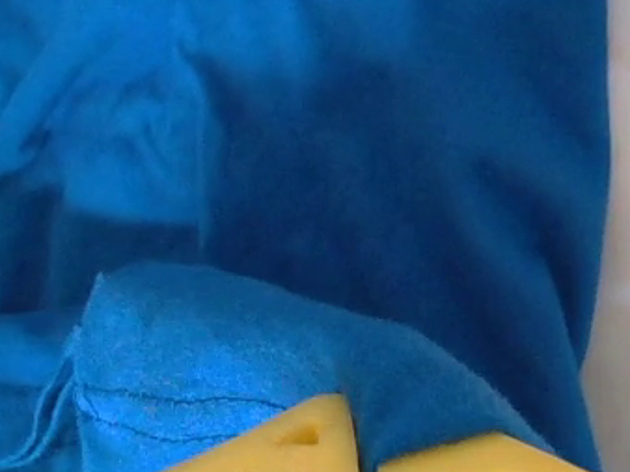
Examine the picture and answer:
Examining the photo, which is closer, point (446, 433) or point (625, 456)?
point (446, 433)

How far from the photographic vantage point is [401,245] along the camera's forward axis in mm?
171

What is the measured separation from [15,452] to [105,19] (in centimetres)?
11.1

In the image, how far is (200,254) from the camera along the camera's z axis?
0.194m

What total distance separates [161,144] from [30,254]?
0.065m

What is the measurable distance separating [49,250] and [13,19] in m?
0.070

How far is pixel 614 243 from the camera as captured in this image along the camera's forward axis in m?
0.165

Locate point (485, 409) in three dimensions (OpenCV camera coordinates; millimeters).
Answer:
(19, 20, 84)

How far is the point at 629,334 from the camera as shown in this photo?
0.548ft

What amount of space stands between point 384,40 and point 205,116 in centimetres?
5.0

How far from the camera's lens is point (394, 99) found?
6.65 inches

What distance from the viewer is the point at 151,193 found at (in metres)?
0.205

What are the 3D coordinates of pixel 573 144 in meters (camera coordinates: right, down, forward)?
(0.057, -0.020, 0.158)

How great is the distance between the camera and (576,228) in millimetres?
159

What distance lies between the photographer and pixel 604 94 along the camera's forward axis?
15.6cm

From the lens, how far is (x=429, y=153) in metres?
0.167

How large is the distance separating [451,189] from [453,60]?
1.16 inches

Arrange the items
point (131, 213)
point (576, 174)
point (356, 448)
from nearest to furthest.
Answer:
point (356, 448), point (576, 174), point (131, 213)

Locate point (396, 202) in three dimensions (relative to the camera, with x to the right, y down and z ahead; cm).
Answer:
(1.9, -0.8, 17.1)

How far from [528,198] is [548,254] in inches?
0.52

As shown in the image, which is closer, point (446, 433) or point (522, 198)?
point (446, 433)

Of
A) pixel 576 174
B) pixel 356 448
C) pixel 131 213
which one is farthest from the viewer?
pixel 131 213

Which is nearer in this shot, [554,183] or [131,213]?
[554,183]
